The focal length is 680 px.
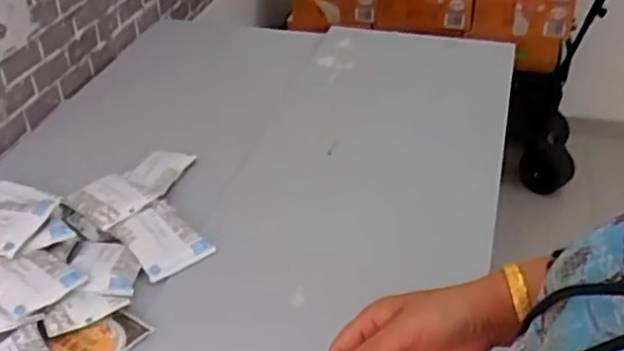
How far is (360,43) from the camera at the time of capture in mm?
1424

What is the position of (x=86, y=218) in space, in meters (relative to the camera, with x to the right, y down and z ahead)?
(-0.324, 0.062, 0.959)

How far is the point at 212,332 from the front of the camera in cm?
80.1

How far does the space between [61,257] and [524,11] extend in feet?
4.623

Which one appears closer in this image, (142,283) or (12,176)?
(142,283)

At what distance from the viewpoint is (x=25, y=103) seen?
3.943 ft

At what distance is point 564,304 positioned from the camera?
1.014 feet

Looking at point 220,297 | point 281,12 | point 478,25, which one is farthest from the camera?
point 281,12

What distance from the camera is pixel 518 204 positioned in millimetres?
2192

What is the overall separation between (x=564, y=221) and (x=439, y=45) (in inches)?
42.09

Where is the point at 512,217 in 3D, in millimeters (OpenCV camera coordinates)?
(631, 135, 2165)

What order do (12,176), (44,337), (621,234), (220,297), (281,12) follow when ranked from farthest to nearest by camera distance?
(281,12), (12,176), (220,297), (44,337), (621,234)

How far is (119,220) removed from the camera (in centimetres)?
92.9

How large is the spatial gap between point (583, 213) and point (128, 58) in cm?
153.8

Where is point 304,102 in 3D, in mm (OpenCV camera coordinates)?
(-15, -139, 1319)

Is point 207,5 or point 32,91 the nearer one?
point 32,91

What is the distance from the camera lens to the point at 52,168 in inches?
47.64

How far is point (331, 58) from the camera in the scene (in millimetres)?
1379

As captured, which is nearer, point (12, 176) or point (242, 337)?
point (242, 337)

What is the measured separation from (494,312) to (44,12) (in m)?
1.029

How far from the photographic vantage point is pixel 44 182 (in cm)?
118.1

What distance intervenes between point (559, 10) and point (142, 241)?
139.6 centimetres

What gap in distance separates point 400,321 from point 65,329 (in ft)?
1.532
